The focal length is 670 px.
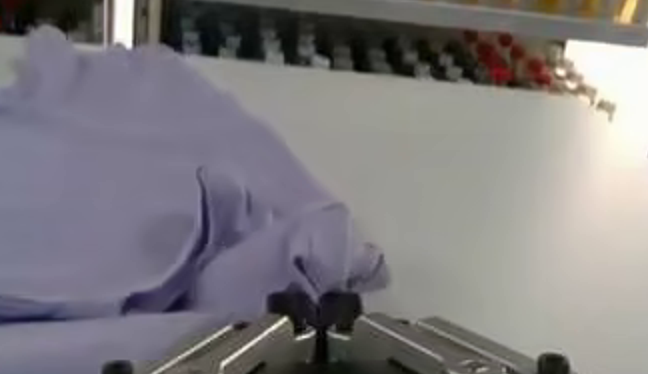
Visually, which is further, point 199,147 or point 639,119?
point 639,119

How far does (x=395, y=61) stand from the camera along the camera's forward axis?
4.333 feet

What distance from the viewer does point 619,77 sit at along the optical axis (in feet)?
5.165

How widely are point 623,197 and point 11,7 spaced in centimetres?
106.7

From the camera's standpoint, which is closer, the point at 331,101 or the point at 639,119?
the point at 331,101

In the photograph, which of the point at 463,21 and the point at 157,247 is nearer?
the point at 157,247

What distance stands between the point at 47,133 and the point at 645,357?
1.256 ft

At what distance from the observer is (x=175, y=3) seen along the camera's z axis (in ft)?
4.075

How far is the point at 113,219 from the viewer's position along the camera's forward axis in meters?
0.372

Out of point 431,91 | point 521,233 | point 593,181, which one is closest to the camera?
point 521,233

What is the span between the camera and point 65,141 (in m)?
0.431

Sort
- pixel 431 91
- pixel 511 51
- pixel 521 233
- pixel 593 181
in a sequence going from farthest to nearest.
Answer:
pixel 511 51 → pixel 431 91 → pixel 593 181 → pixel 521 233

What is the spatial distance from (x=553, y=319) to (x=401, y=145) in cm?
18.7

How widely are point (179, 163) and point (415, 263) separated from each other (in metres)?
0.164

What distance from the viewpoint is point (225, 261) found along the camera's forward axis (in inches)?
13.06

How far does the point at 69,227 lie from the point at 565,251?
0.987 ft

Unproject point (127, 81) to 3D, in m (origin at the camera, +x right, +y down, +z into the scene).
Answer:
(-0.154, -0.083, 0.509)

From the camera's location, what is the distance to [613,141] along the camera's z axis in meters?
0.584

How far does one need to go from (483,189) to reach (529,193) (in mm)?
35

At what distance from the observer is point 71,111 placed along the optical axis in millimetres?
461

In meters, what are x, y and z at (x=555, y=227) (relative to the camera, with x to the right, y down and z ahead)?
(0.154, 0.026, 0.450)

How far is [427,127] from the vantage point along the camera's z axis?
1.787ft

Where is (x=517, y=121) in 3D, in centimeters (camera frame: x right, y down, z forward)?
(16.7, -5.8, 58.3)
